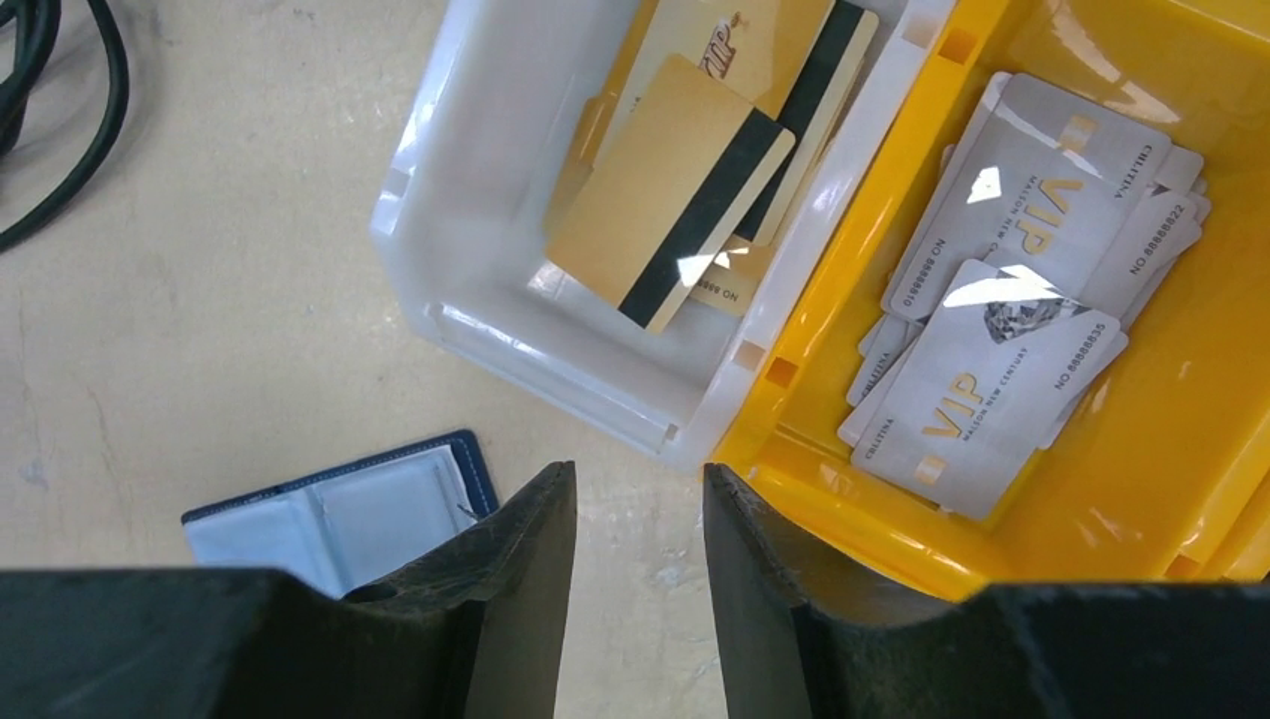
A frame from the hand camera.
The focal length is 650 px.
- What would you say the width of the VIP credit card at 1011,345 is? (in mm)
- 55 millimetres
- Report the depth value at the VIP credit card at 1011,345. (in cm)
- 21.8 centimetres
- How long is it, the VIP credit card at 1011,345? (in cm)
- 8.3 centimetres
